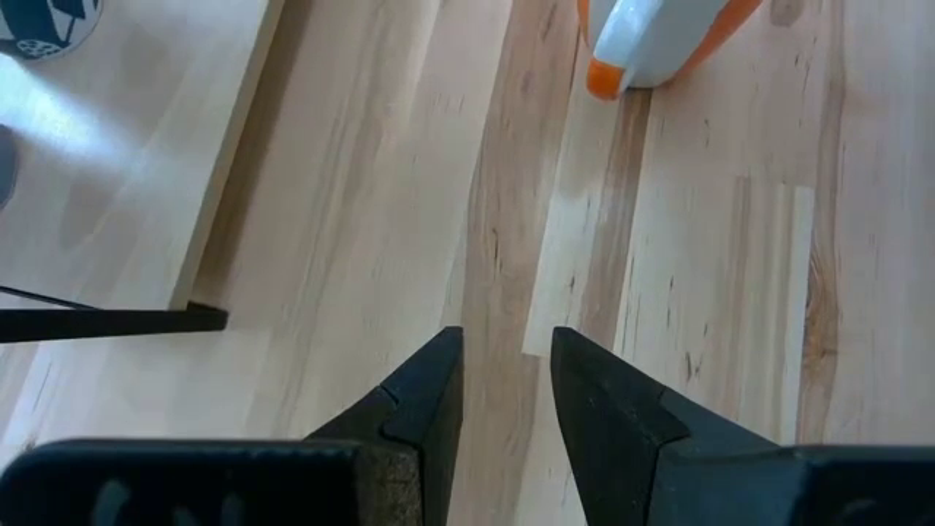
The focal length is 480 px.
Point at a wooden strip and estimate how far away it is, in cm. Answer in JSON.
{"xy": [712, 311], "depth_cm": 23.3}
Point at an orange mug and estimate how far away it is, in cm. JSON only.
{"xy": [650, 37], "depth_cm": 18.2}
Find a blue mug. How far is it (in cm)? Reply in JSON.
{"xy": [47, 27], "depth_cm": 24.2}
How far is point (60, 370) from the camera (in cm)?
25.8
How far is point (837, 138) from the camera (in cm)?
24.5
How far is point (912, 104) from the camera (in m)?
0.245
